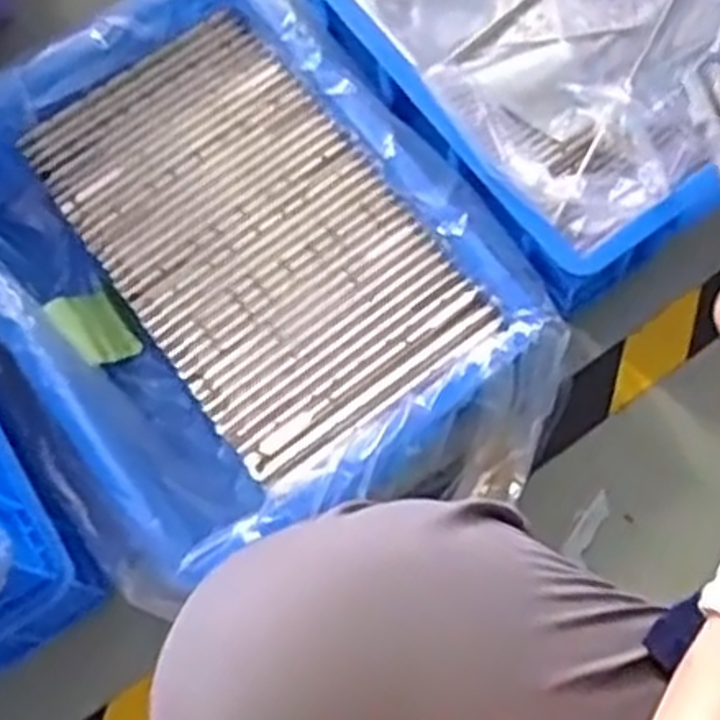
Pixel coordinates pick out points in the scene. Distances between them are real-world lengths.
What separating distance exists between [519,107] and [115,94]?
0.322 meters

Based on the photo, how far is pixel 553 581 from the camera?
1.295 feet

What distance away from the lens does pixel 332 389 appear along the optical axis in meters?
0.742

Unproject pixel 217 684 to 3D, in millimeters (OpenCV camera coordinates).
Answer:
(-45, 104, 334)

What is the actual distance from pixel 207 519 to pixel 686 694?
1.511ft

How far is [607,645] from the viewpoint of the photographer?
377 millimetres

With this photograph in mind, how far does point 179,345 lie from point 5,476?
15.1 centimetres

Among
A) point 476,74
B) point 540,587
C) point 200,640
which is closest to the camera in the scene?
point 200,640

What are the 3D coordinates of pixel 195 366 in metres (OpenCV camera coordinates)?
(-0.118, 0.005, 0.756)

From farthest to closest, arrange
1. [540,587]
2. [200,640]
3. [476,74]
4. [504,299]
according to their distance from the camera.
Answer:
[476,74] > [504,299] > [540,587] > [200,640]

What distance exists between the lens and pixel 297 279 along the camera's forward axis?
772 mm

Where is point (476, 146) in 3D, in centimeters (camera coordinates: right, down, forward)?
(8.6, -15.7, 75.3)

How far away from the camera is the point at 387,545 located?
1.204 ft

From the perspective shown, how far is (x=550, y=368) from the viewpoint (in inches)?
28.58

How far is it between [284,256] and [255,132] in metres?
0.118

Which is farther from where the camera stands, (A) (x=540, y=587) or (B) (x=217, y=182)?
(B) (x=217, y=182)

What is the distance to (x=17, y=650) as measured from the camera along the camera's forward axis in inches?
28.79

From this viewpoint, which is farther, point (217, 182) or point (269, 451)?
point (217, 182)

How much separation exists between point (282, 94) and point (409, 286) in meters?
0.195

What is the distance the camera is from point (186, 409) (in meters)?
0.813

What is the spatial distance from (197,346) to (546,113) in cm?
32.5

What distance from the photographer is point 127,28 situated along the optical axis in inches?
31.82

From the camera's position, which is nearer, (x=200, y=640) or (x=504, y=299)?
(x=200, y=640)
